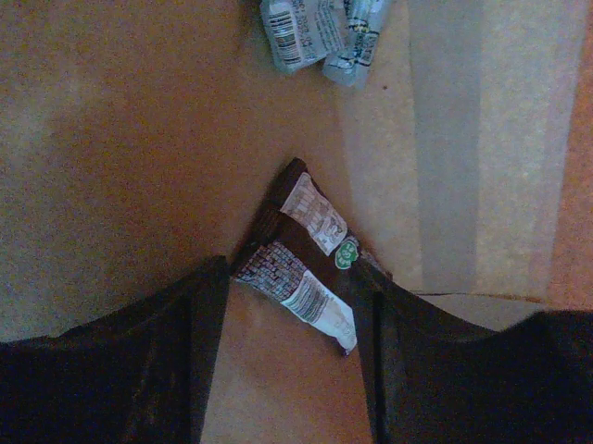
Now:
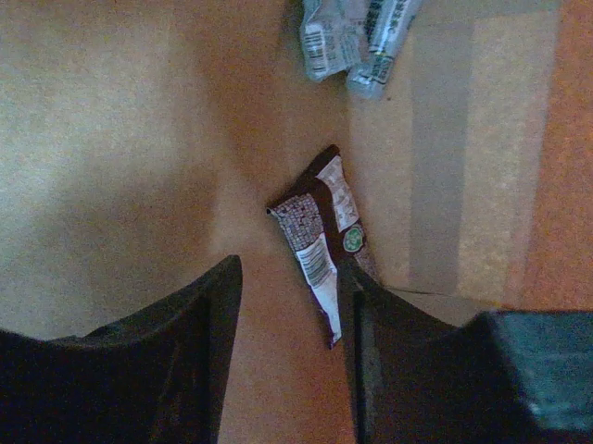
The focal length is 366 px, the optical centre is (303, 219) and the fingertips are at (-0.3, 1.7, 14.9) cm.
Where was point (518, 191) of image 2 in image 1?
[542, 179]
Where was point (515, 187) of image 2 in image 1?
[539, 175]
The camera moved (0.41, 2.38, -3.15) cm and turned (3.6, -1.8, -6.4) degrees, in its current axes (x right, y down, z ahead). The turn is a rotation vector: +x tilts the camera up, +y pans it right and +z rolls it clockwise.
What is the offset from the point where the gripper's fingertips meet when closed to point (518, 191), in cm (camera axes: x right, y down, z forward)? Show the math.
Match in image 1: (542, 179)
Lens distortion: small
Without the rotation = (542, 179) rotated by (-3.6, 1.8, 6.4) degrees = (560, 229)
Shift in x = 560 − 518 = 42 px
Pixels from centre = 560 − 303 = 257 px
Depth = (focal length × move right − pixels from centre × move ahead) / shift = (366 × 0.41 − 257 × (-3.15)) / 42 = (150.06 − (-809.55)) / 42 = 959.61 / 42 = 22.8 cm
Right of the camera ≈ 13.5 cm
Down from the camera ≈ -1.8 cm
From the fingertips = (right, down, depth) − fingertips = (13.5, -1.8, 22.8) − (-0.3, 1.7, 14.9) = (13.8, -3.5, 7.9) cm
If I closed now, would that point be between the fingertips? no
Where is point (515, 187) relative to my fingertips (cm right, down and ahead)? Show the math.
Match in image 1: (539, 175)
Lens distortion: small
Without the rotation = (539, 175) rotated by (-3.6, 1.8, 6.4) degrees = (557, 225)
Shift in x = 557 − 515 = 42 px
Pixels from centre = 557 − 303 = 254 px
Depth = (focal length × move right − pixels from centre × move ahead) / shift = (366 × 0.41 − 254 × (-3.15)) / 42 = (150.06 − (-800.1)) / 42 = 950.16 / 42 = 22.6 cm
Right of the camera ≈ 13.3 cm
Down from the camera ≈ -2.0 cm
From the fingertips = (right, down, depth) − fingertips = (13.3, -2.0, 22.6) − (-0.3, 1.7, 14.9) = (13.6, -3.7, 7.7) cm
If I closed now, would that point be between the fingertips? no
